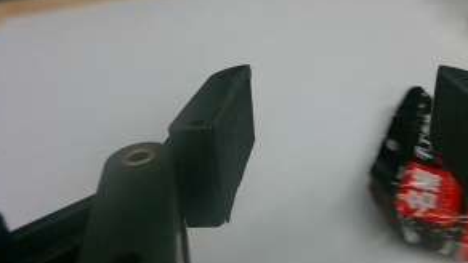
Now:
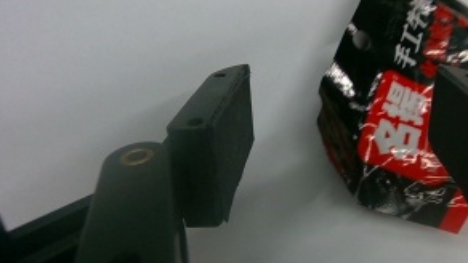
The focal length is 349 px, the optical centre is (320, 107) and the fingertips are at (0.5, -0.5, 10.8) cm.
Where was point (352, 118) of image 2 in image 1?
[391, 189]
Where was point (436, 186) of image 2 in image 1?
[452, 225]
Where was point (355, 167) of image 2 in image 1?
[395, 218]
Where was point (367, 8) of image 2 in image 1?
[395, 126]
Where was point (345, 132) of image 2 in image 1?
[386, 197]
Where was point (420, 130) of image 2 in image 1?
[437, 194]
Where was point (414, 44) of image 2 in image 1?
[428, 145]
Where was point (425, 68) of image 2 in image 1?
[438, 158]
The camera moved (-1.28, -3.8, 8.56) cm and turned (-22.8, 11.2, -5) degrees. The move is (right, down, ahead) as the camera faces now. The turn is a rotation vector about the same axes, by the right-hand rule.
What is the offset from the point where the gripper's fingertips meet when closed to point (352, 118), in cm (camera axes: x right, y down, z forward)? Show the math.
Match in image 1: (391, 189)
Lens distortion: small
With the camera's turn undone = (391, 189) rotated by (22.8, -11.2, 5) degrees = (319, 50)
Shift in y = 50 - 118 = -68 px
Pixels from centre = 50 - 107 = -57 px
Depth = (focal length × move down - pixels from centre × move ahead) / shift = (349 × (-3.8) - (-57) × 8.56) / (-68) = (-1326.2 - (-487.92)) / (-68) = -838.28 / (-68) = 12.3 cm
Right of the camera = (x - centre x) × depth / focal length = (352 - 320) × 12.3 / 349 = 1.1 cm
Down from the camera = (y - centre y) × depth / focal length = (118 - 107) × 12.3 / 349 = 0.4 cm
From the fingertips = (right, down, depth) - fingertips = (1.1, 0.4, 12.3) - (0.5, -0.5, 10.8) = (0.6, 0.9, 1.5) cm
If I closed now, would that point be between the fingertips? maybe
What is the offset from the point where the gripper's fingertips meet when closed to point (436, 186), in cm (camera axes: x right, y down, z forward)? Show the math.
Match in image 1: (452, 225)
Lens distortion: small
With the camera's turn undone = (452, 225) rotated by (22.8, -11.2, 5) degrees = (369, 87)
Shift in y = 87 - 186 = -99 px
Pixels from centre = 87 - 107 = -20 px
Depth = (focal length × move down - pixels from centre × move ahead) / shift = (349 × (-3.8) - (-20) × 8.56) / (-99) = (-1326.2 - (-171.2)) / (-99) = -1155 / (-99) = 11.7 cm
Right of the camera = (x - centre x) × depth / focal length = (436 - 320) × 11.7 / 349 = 3.9 cm
Down from the camera = (y - centre y) × depth / focal length = (186 - 107) × 11.7 / 349 = 2.6 cm
From the fingertips = (right, down, depth) - fingertips = (3.9, 2.6, 11.7) - (0.5, -0.5, 10.8) = (3.4, 3.1, 0.9) cm
If I closed now, would that point be between the fingertips? no
